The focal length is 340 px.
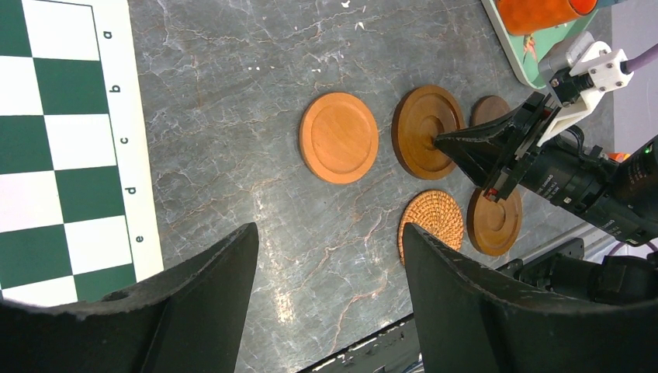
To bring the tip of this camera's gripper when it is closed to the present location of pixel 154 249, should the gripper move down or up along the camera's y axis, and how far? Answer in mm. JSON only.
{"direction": "down", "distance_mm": 30}

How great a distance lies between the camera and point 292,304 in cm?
32.4

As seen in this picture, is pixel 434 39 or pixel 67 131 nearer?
pixel 67 131

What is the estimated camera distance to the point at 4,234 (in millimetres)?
216

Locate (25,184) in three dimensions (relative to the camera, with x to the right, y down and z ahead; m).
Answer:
(-0.204, -0.002, 0.219)

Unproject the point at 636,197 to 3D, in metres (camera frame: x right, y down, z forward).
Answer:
(0.220, 0.007, 0.242)

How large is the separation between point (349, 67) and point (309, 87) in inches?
2.01

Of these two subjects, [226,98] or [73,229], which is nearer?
[73,229]

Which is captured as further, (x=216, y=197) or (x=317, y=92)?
(x=317, y=92)

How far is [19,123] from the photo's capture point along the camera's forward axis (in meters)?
0.216

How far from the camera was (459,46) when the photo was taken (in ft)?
1.381

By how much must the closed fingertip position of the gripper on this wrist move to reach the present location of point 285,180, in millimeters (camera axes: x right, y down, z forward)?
(-44, -25, 164)

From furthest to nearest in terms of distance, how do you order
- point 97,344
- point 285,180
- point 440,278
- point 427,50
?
1. point 427,50
2. point 285,180
3. point 440,278
4. point 97,344

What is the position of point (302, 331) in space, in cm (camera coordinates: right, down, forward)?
(-3.2, 14.2, 33.1)

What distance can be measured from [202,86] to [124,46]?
59 millimetres

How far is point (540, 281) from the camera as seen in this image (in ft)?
1.722

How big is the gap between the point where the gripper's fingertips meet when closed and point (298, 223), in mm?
176

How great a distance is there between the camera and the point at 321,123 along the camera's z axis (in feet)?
1.057

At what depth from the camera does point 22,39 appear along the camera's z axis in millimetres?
215

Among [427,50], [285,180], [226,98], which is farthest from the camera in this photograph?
[427,50]

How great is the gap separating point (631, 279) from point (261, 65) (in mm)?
526

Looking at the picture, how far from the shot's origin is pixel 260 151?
0.300m

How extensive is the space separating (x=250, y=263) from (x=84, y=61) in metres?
0.210

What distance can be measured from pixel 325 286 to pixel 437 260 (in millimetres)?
257

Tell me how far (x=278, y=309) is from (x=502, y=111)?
15.29 inches

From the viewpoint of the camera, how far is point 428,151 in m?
0.392

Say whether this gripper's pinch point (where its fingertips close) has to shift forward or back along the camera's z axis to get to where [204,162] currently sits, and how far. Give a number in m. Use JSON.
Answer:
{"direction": "forward", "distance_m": 0.127}
